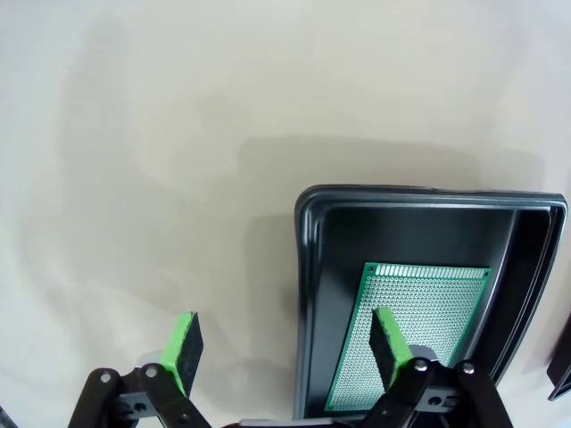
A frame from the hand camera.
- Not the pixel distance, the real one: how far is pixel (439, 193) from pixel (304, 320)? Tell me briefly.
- Roughly 7.2 cm.
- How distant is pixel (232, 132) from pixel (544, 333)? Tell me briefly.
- They're about 27.6 cm apart.
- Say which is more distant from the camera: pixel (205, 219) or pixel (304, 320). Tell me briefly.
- It would be pixel (205, 219).
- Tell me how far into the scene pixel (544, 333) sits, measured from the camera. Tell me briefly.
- Looks like 19.0 cm.
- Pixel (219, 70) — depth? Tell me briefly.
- 12.2 cm, roughly.
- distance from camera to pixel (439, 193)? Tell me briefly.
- Maybe 11.3 cm.
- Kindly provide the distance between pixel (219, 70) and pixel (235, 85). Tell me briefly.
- Somewhere around 1.0 cm.
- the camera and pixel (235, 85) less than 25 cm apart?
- Yep.
